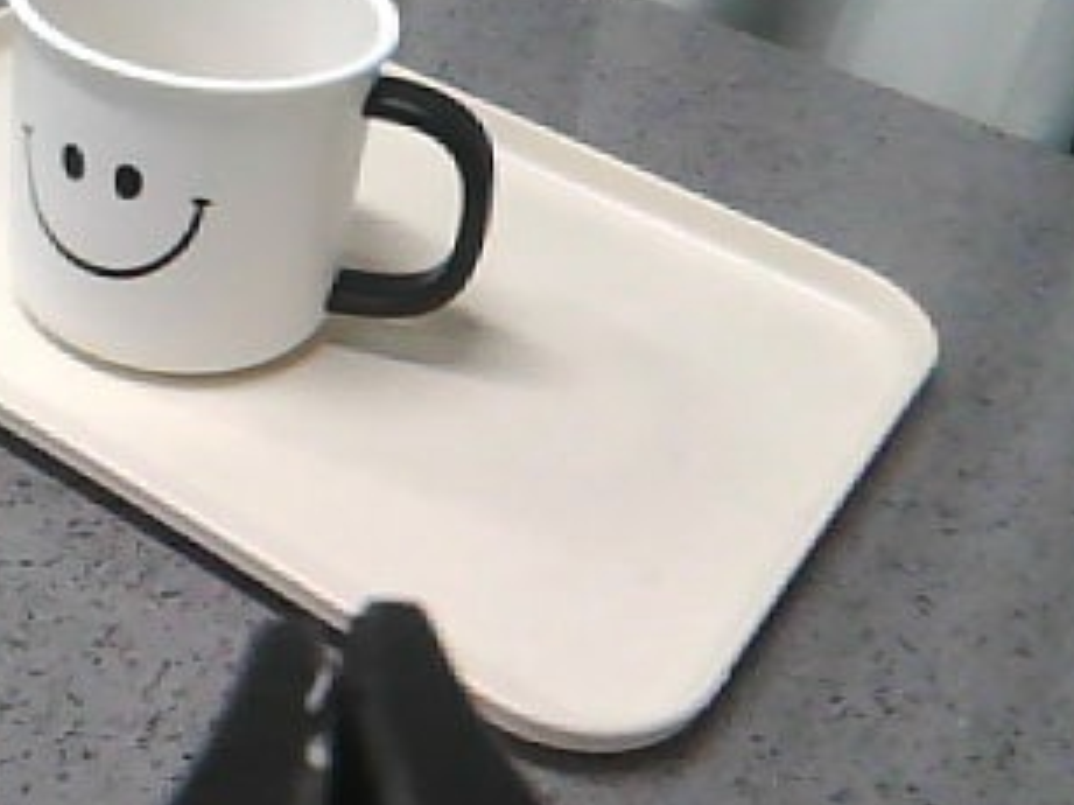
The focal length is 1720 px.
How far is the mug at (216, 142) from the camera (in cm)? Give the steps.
True span ≈ 11.3 cm
Opposite edges: (12, 148), (488, 136)
Span in pixels = √((488 − 12)² + (148 − 136)²) = 476 px
Depth = focal length × true span ÷ span in pixels = 1720 × 11.3 ÷ 476 = 40.8 cm
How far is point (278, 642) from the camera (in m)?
0.108
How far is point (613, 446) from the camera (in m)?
0.432
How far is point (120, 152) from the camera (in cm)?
38.5
